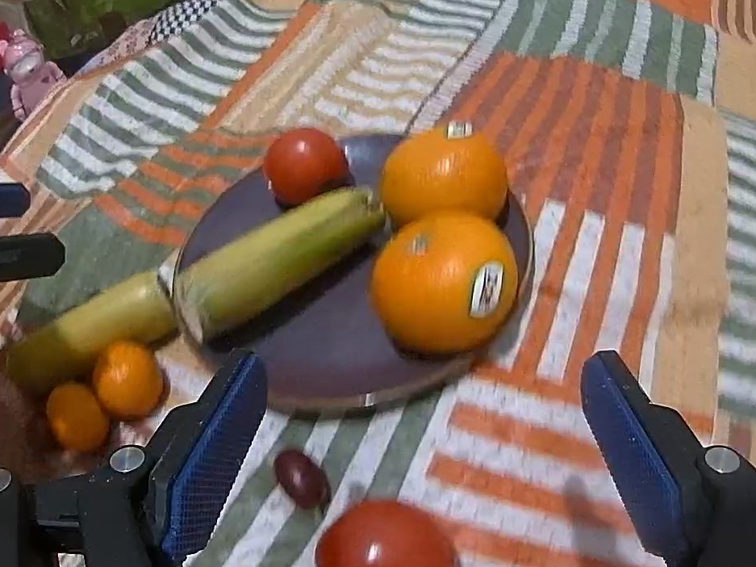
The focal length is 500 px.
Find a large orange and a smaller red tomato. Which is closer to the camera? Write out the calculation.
Large orange: pixel (442, 286), depth ≈ 19.1 cm
Smaller red tomato: pixel (303, 166), depth ≈ 27.6 cm
Comparison: 19.1 < 27.6
Closer to the camera: large orange
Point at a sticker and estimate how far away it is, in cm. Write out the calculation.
Location: (486, 286)
Opposite edges: (484, 317), (489, 261)
Size in the image = √((489 - 484)² + (317 - 261)²) = 56 px
Physical size ≈ 2.1 cm
Depth = focal length · physical size / size in the image = 500 · 2.1 / 56 = 18.8 cm
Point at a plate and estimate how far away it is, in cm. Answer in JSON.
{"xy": [321, 341], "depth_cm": 23.3}
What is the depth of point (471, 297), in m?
0.188
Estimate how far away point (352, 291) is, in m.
0.254
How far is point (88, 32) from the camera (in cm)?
118.8
